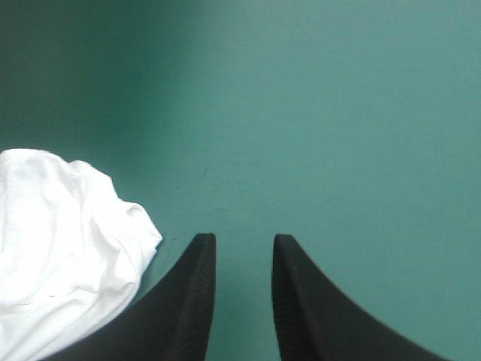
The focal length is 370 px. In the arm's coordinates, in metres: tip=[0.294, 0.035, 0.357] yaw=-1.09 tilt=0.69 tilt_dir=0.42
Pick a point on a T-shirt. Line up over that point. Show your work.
T-shirt: pixel (61, 241)
Going straight down, the gripper lands at: (224, 278)
Error right in the image ≈ -0.170 m
Error up in the image ≈ 0.035 m
Image right, in the arm's axes = (cos(yaw), sin(yaw)) = (cos(-1.09), sin(-1.09)) = (0.462, -0.887)
Image up, in the arm's axes = (-sin(yaw), cos(yaw)) = (0.887, 0.462)
Move = error right × image right + error up × image up = -0.170 × (0.462, -0.887) + 0.035 × (0.887, 0.462) = (-0.047, 0.167) m
Target = tip + move = (0.294, 0.035) + (-0.047, 0.167) = (0.247, 0.202) m
Length of the move = √((-0.047)² + 0.167²) = 0.173 m
Lined up before the move (within 0.02 m)? 0.173 ≥ 0.02, so no
